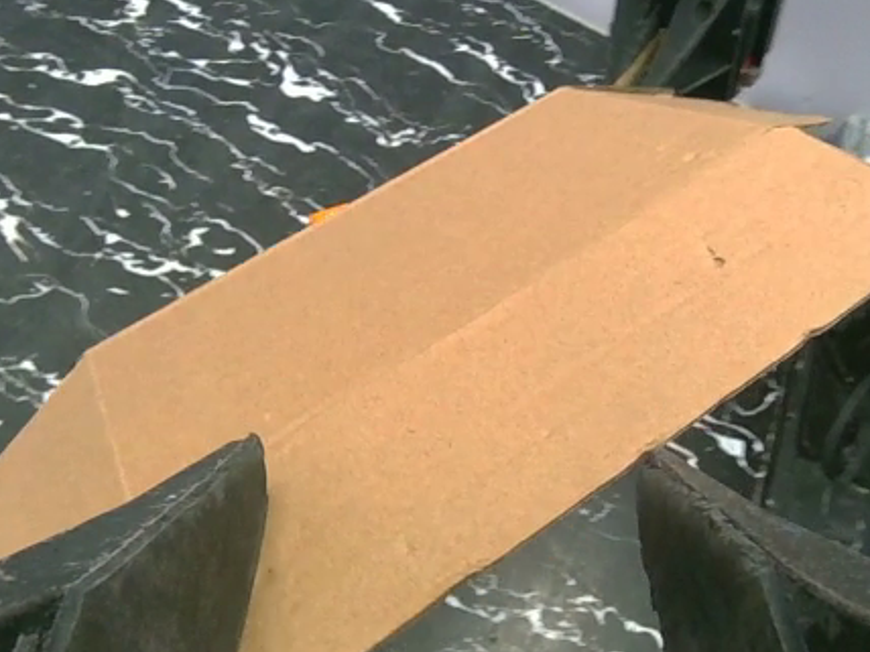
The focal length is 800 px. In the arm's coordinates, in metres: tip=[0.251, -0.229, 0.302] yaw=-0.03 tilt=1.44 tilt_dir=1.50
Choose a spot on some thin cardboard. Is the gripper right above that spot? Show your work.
Thin cardboard: at (460, 352)
Where the gripper would land: (447, 467)
Offset right in the picture ≈ 0.003 m
Offset up in the picture ≈ 0.027 m
Picture right, in the arm's axes = (cos(yaw), sin(yaw)) = (cos(-0.03), sin(-0.03)) = (1.000, -0.030)
Picture up, in the arm's axes = (-sin(yaw), cos(yaw)) = (0.030, 1.000)
Move = offset right × picture right + offset up × picture up = 0.003 × (1.000, -0.030) + 0.027 × (0.030, 1.000) = (0.004, 0.027) m
Target = tip + move = (0.251, -0.229) + (0.004, 0.027) = (0.255, -0.202) m
Distance to move = √(0.004² + 0.027²) = 0.027 m
Lined up (within 0.02 m)? 0.027 ≥ 0.02, so no
